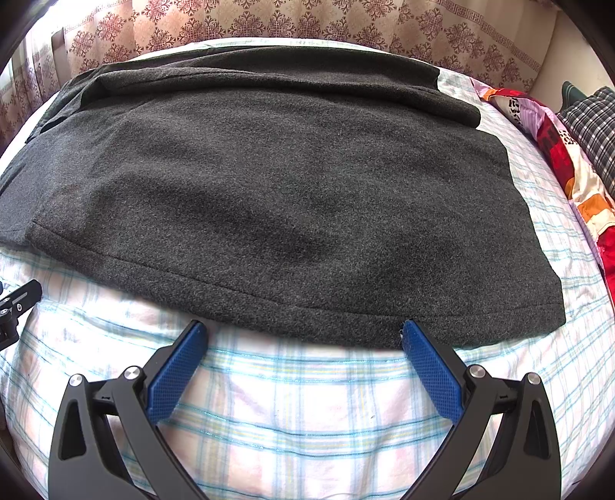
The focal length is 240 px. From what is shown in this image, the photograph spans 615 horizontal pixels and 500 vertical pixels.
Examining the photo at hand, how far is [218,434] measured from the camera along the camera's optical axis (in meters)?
0.075

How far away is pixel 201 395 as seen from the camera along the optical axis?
0.085m

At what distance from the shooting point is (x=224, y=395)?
3.42 inches

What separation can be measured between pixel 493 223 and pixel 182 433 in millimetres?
242

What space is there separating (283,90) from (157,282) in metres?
0.204

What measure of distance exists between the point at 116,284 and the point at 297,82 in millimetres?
231

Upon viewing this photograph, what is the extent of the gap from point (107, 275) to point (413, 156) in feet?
0.752

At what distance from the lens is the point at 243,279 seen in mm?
113

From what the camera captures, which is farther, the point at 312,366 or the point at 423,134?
the point at 423,134

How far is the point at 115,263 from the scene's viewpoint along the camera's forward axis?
0.352 feet

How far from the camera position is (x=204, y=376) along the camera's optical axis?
0.091 metres

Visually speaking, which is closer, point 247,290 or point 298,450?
point 298,450

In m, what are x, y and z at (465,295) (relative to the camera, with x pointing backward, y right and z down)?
(-0.117, 0.098, 0.026)

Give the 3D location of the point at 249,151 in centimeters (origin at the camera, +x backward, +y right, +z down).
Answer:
(-15.0, -3.8, -7.0)

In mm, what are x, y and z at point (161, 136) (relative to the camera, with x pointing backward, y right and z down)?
(-150, -117, -96)

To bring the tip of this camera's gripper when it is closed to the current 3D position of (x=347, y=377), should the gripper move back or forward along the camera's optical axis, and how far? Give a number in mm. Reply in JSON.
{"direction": "back", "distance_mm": 33}

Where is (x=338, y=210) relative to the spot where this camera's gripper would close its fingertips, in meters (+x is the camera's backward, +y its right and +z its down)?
(-0.004, 0.019, -0.061)

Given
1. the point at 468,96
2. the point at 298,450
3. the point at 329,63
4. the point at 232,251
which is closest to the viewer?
the point at 298,450

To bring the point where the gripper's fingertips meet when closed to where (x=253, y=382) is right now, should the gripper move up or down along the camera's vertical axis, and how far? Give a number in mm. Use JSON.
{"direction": "down", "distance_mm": 21}

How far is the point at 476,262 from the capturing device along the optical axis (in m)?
0.126

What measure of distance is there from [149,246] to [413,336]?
5.81 inches

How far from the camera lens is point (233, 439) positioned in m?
0.074

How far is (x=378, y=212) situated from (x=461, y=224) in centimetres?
6.7

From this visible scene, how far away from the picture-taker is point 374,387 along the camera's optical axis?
3.67 inches

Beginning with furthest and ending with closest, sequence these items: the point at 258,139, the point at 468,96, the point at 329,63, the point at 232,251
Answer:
the point at 468,96 > the point at 329,63 > the point at 258,139 > the point at 232,251

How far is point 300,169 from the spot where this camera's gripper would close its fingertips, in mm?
92

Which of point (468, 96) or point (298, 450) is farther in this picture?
point (468, 96)
